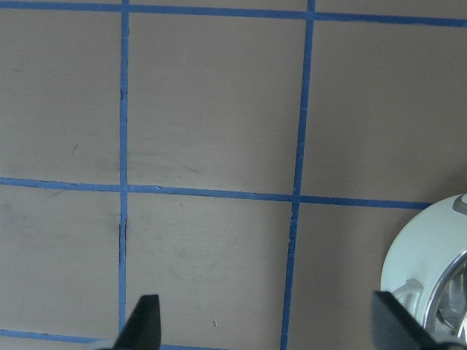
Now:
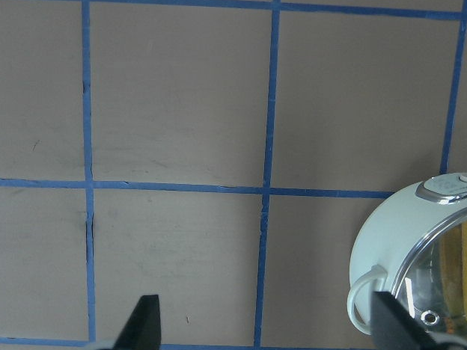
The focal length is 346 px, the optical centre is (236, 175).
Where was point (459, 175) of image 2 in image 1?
out of view
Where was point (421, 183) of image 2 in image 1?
[459, 196]
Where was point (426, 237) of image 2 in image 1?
[464, 253]
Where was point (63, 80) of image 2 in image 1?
[101, 87]
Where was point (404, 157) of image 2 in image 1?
[439, 168]
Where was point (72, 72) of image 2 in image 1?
[111, 80]
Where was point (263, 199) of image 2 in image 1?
[292, 206]
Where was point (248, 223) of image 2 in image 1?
[277, 230]
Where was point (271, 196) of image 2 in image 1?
[300, 204]
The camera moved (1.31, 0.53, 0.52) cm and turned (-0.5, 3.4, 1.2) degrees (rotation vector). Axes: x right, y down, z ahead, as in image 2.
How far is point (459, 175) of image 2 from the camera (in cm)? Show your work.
Same point in image 1: out of view, so can't triangulate
Depth by eye ≈ 41.4 cm
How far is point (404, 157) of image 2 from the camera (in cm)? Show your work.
Same point in image 1: (439, 168)
Lens distortion: small
Without the rotation = (439, 168) rotated by (0.5, -3.4, -1.2) degrees = (412, 161)
Parallax in x = 412 − 404 = 8 px, too small to triangulate
Depth by eye ≈ 46.9 cm
